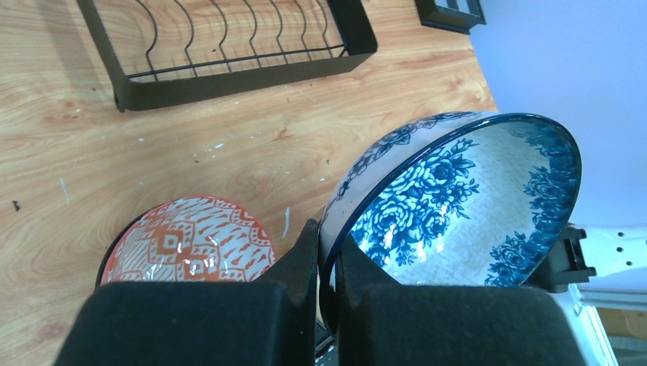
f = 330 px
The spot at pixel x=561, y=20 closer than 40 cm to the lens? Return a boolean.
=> false
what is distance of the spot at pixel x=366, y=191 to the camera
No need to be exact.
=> The spot at pixel x=366, y=191 sits about 10 cm away.
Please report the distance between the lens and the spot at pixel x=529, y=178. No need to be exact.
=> I'd say 15 cm.
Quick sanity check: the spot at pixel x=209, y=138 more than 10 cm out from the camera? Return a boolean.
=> true
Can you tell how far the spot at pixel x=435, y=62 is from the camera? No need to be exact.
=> About 59 cm from the camera.
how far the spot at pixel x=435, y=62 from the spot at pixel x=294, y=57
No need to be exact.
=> Close to 30 cm.
